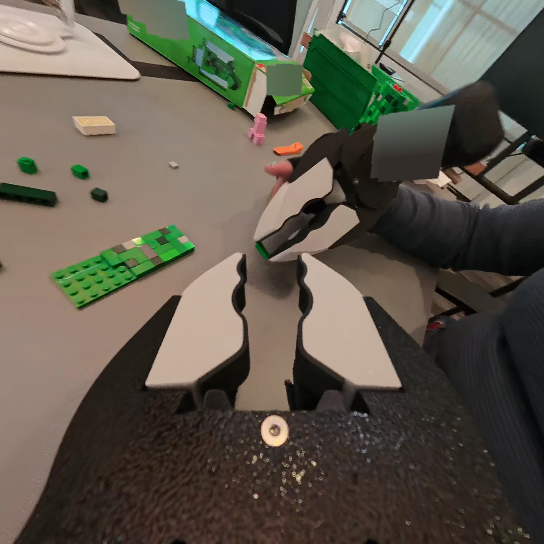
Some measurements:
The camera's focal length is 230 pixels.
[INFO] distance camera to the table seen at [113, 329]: 16 centimeters
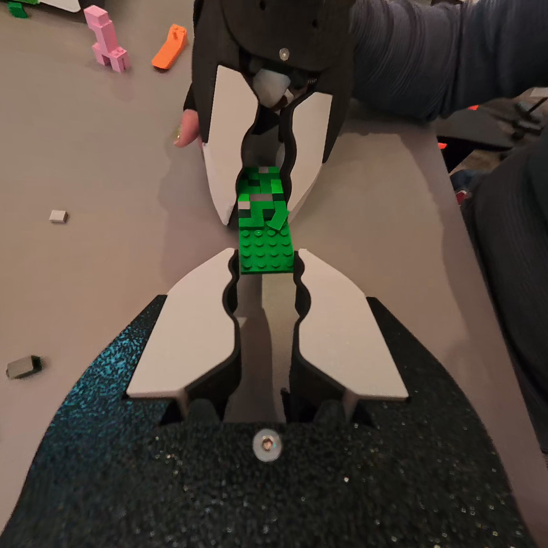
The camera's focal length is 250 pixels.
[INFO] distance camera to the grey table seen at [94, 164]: 19 centimeters
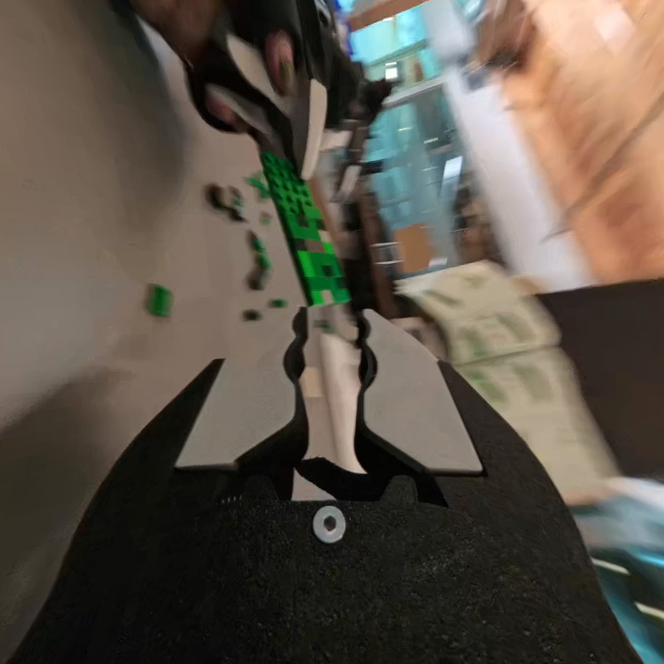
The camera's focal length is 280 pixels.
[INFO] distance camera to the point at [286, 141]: 18 centimeters
